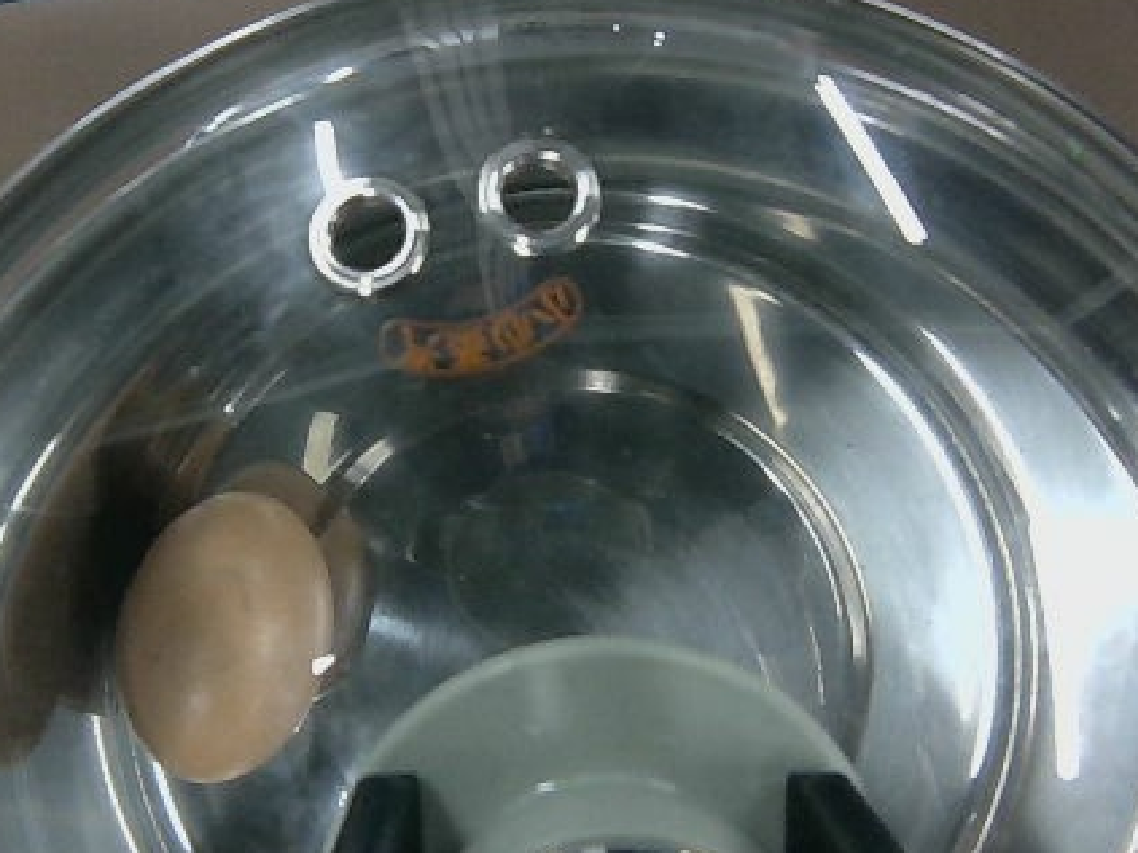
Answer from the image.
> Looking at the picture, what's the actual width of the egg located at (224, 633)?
4.2cm
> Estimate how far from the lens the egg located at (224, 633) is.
23.9cm
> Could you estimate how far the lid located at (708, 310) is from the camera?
24.4cm
